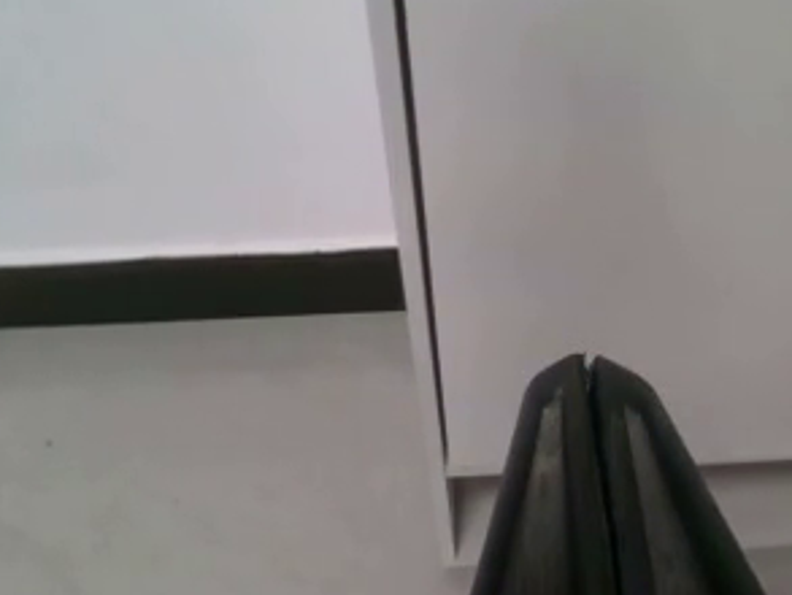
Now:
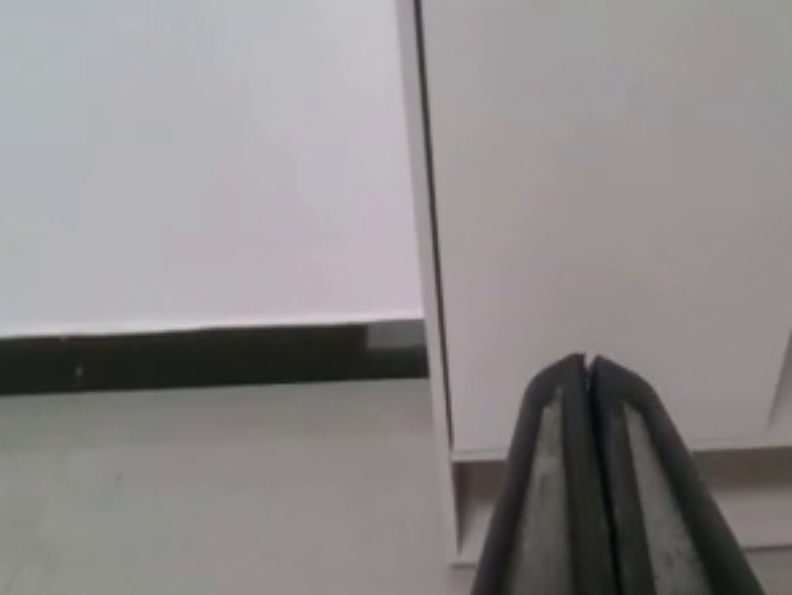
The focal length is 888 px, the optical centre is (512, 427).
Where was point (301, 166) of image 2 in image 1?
[248, 63]
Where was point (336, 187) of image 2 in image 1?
[296, 90]
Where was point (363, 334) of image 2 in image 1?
[337, 262]
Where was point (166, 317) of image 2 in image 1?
[93, 245]
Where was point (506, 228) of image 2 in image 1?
[528, 228]
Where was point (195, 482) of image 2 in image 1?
[142, 452]
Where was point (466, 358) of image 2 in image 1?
[468, 376]
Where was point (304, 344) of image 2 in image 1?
[266, 276]
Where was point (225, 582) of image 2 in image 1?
[181, 587]
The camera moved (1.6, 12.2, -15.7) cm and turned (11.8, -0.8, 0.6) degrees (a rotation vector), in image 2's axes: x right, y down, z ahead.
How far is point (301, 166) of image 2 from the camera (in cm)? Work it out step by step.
In image 1: (248, 63)
Lens distortion: small
Without the rotation = (248, 63) rotated by (-11.8, 0.8, -0.6) degrees = (274, 266)
Parallax in y = 266 − 166 = 100 px
Pixels from centre = 266 − 427 = -161 px
Depth = (focal length × move down − pixels from centre × move ahead) ÷ parallax = (888 × 12.2 − (-161) × (-15.7)) ÷ 100 = (10833.6 − 2527.7) ÷ 100 = 8305.9 ÷ 100 = 83.1 cm
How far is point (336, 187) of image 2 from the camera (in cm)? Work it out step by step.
In image 1: (296, 90)
Lens distortion: small
Without the rotation = (296, 90) rotated by (-11.8, 0.8, -0.6) degrees = (318, 289)
Parallax in y = 289 − 187 = 102 px
Pixels from centre = 289 − 427 = -138 px
Depth = (focal length × move down − pixels from centre × move ahead) ÷ parallax = (888 × 12.2 − (-138) × (-15.7)) ÷ 102 = (10833.6 − 2166.6) ÷ 102 = 8667 ÷ 102 = 85.0 cm
